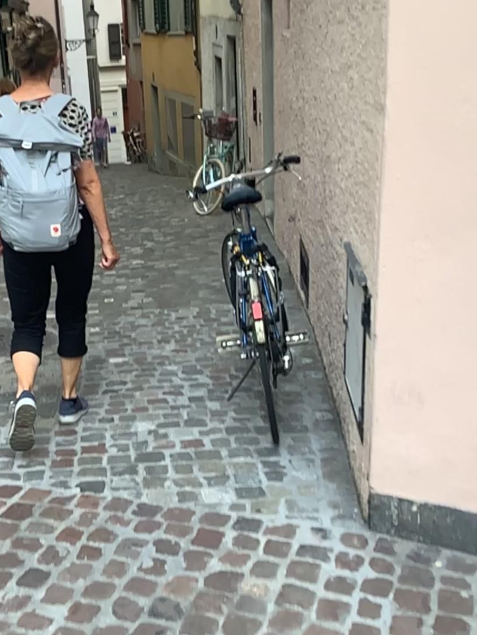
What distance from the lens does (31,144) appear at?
320 cm

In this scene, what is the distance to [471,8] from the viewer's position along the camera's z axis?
7.74 ft

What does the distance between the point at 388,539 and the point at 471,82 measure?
1313mm

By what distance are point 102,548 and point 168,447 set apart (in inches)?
28.1

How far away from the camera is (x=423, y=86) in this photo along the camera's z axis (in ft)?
8.10

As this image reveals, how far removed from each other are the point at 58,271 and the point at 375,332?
4.55ft

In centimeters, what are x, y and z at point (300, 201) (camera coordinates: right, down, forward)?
(29, -55, 443)

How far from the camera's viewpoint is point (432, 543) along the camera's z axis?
276 cm

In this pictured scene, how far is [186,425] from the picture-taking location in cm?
360

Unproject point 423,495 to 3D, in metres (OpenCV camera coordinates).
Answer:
(0.56, 0.54, 2.86)

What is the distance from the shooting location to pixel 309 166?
423cm

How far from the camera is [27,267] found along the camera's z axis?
3497 millimetres

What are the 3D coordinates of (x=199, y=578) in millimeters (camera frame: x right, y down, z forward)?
(-110, 731, 2598)

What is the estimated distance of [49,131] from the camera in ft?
10.5

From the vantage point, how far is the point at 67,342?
12.2 ft
